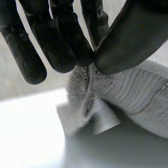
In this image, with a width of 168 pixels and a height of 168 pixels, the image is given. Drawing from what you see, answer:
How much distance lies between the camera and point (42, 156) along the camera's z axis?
11.59 inches

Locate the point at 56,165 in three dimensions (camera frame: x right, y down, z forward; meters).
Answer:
(-0.043, 0.127, 0.271)

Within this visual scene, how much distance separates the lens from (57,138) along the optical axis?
0.344 meters

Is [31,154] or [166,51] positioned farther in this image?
[166,51]

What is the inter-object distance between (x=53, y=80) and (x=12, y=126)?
25.2 centimetres

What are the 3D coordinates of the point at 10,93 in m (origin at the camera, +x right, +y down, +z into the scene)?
(-0.251, 0.034, 0.590)

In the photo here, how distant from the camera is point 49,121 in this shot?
1.365ft

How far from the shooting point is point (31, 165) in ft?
0.904

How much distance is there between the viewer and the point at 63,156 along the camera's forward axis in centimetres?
29.1

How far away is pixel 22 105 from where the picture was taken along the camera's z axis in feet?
1.755

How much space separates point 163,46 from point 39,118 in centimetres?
60.6

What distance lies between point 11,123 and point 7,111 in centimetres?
8.6

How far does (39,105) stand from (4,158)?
23.1cm

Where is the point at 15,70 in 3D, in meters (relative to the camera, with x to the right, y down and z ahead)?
(-0.229, -0.045, 0.576)

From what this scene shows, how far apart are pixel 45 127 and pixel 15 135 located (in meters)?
0.063

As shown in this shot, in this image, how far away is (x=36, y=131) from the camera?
14.82 inches

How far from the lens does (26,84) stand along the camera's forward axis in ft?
1.967

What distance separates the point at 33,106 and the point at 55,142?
0.211 metres

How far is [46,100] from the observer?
551mm
